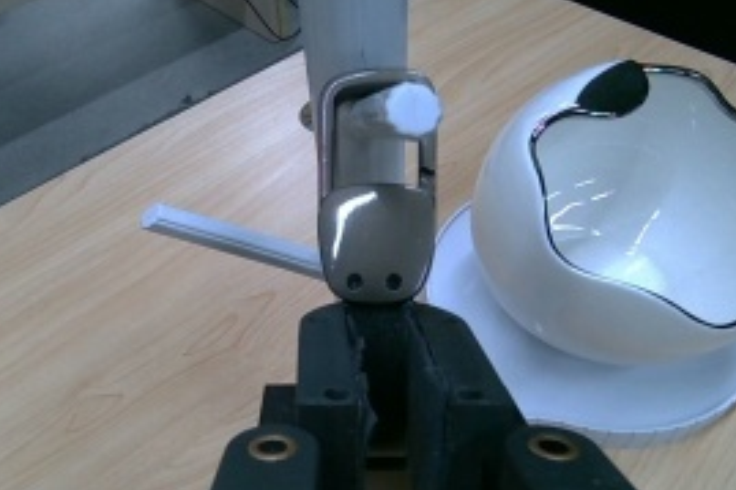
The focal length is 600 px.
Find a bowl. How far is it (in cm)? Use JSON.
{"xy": [641, 187], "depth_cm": 30.2}
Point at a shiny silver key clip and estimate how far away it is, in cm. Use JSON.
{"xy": [376, 214], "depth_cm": 9.3}
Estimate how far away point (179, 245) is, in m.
0.366
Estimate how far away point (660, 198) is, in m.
0.301
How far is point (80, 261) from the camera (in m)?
0.364
